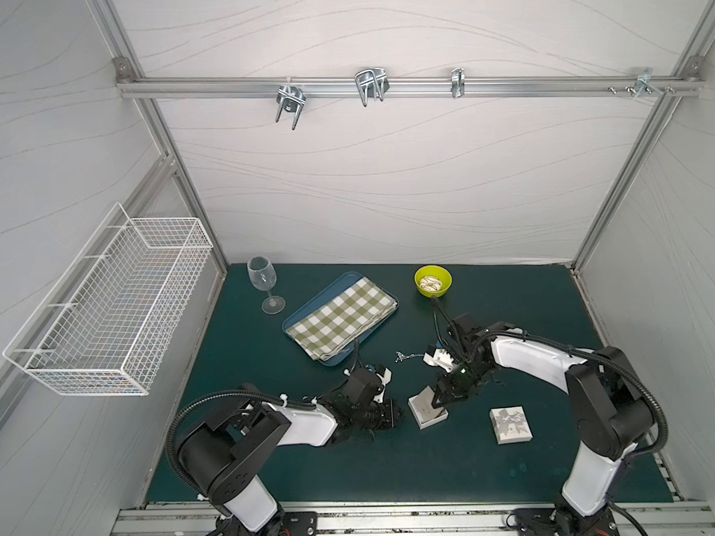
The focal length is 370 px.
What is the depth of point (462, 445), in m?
0.867
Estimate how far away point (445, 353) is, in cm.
86.9
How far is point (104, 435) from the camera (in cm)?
73.1
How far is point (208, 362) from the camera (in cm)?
101.7
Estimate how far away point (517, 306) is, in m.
1.161
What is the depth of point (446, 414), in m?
0.891
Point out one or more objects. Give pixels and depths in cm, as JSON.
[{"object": "aluminium base rail", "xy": [349, 532], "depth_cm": 76.4}, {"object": "clear wine glass", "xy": [261, 272], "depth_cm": 99.7}, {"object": "yellow-green plastic bowl", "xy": [444, 275], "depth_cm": 116.5}, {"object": "blue rectangular tray", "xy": [322, 300], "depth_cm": 114.1}, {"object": "green checked cloth", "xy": [334, 327], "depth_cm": 107.7}, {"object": "white wire basket", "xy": [109, 323], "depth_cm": 70.0}]
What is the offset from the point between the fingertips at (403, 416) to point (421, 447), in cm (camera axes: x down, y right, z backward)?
6.2, 4.1, 2.9
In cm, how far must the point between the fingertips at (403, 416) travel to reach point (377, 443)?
8.9
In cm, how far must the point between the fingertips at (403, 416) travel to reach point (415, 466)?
11.2
